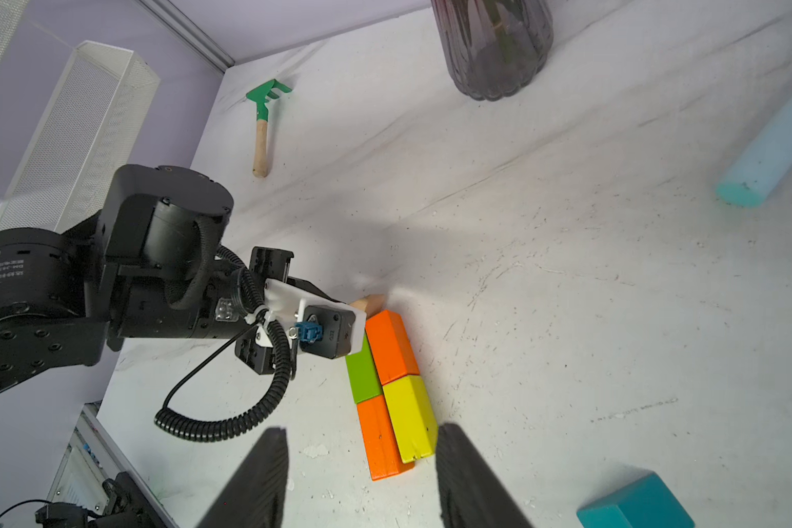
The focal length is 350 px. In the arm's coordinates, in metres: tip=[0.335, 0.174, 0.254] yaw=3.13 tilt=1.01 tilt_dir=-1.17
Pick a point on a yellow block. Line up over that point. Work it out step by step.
Yellow block: pixel (406, 396)
Spot straight below the gripper: (518, 426)
Gap right in the image ≈ -0.083 m
Gap up in the image ≈ 0.021 m
Image right, in the arm's axes = (cos(yaw), sin(yaw)) = (cos(3.13), sin(3.13)) = (-1.000, 0.012)
Image up, in the arm's axes = (-sin(yaw), cos(yaw)) = (-0.012, -1.000)
Move = gap right × image right + gap up × image up = -0.083 × (-1.000, 0.012) + 0.021 × (-0.012, -1.000) = (0.083, -0.022) m
New position = tip + move = (0.335, 0.174) + (0.083, -0.022) = (0.418, 0.152) m
Distance to move = √(0.083² + (-0.022)²) = 0.086 m
Lined up before moving (within 0.02 m)? 0.086 ≥ 0.02, so no
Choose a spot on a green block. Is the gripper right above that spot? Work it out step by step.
Green block: pixel (365, 384)
Spot straight below the gripper: (518, 426)
Gap right in the image ≈ -0.124 m
Gap up in the image ≈ 0.032 m
Image right, in the arm's axes = (cos(yaw), sin(yaw)) = (cos(3.13), sin(3.13)) = (-1.000, 0.012)
Image up, in the arm's axes = (-sin(yaw), cos(yaw)) = (-0.012, -1.000)
Move = gap right × image right + gap up × image up = -0.124 × (-1.000, 0.012) + 0.032 × (-0.012, -1.000) = (0.124, -0.033) m
New position = tip + move = (0.335, 0.174) + (0.124, -0.033) = (0.459, 0.141) m
Distance to move = √(0.124² + (-0.033)²) = 0.128 m
Lined up (within 0.02 m)? 0.128 ≥ 0.02, so no
